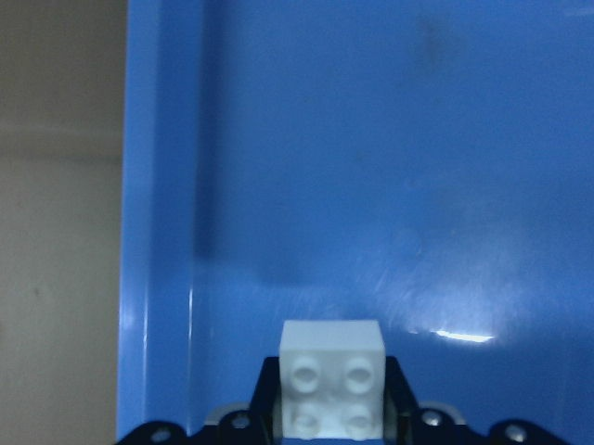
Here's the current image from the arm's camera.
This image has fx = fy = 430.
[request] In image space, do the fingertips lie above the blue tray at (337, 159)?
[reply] No.
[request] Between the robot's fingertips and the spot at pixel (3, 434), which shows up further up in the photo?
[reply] The robot's fingertips.
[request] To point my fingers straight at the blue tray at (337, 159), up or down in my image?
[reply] Up.
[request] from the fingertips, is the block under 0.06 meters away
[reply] Yes.
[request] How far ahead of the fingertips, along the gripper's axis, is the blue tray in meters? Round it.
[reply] 0.06 meters.
